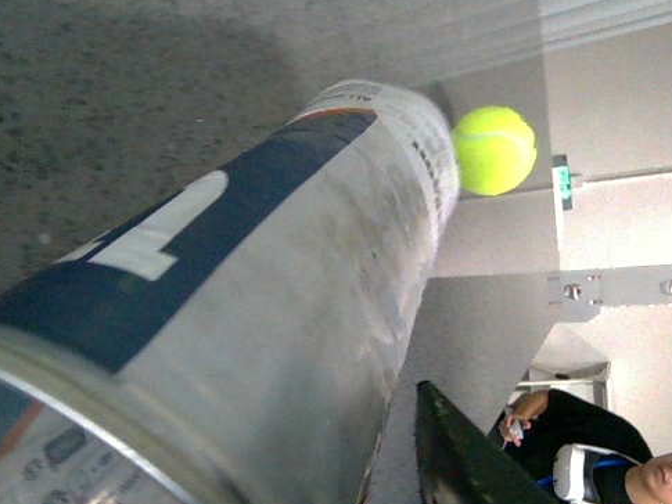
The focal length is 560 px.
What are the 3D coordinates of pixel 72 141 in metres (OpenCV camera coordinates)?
(-0.066, -0.028, 0.137)

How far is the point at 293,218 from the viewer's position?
101 millimetres

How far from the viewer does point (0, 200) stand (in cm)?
11.9

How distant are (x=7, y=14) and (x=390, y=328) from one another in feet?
0.367

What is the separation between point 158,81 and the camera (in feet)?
0.549

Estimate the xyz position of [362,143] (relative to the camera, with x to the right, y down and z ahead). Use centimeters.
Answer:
(0.6, -2.7, 14.3)

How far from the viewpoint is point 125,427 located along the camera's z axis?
5.8cm

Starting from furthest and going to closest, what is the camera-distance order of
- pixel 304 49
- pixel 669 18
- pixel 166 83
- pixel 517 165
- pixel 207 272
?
pixel 669 18 → pixel 517 165 → pixel 304 49 → pixel 166 83 → pixel 207 272

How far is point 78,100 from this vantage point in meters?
0.140

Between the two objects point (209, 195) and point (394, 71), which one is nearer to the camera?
point (209, 195)

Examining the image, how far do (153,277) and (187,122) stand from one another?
0.115 m

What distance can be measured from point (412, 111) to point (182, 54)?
7.5cm

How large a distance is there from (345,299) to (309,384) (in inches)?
0.86

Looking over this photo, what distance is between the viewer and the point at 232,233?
8.9 cm

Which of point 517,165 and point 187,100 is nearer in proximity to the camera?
point 187,100

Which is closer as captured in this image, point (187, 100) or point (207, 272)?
point (207, 272)

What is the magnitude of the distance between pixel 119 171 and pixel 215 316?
0.092 metres

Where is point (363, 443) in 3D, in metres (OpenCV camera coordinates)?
(0.005, 0.032, 0.089)

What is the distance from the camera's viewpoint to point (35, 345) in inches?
2.45

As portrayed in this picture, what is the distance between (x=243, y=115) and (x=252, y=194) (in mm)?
112

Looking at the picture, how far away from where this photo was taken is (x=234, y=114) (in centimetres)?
20.1

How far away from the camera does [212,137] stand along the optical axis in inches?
7.39

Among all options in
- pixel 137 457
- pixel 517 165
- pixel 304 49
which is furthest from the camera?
pixel 517 165
